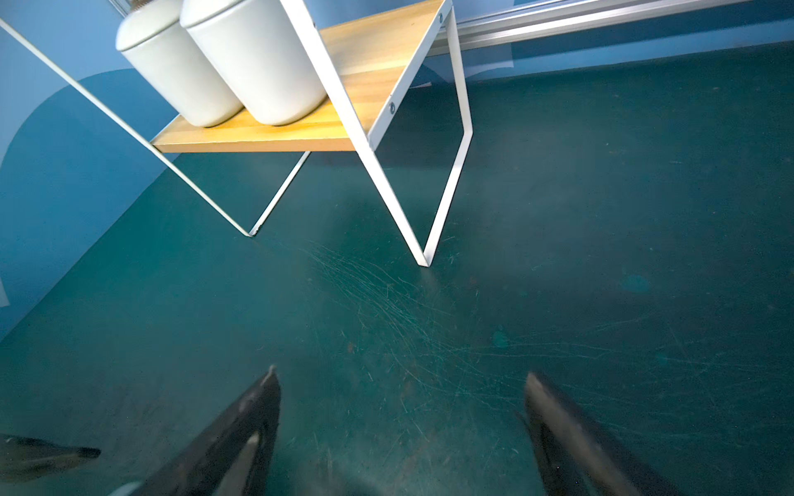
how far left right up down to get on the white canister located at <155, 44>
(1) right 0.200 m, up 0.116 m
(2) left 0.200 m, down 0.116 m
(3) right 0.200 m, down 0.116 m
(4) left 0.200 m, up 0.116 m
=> (4)
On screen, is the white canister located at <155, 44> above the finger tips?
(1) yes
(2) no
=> (1)
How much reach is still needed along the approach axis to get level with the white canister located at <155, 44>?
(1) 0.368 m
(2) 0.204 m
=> (2)
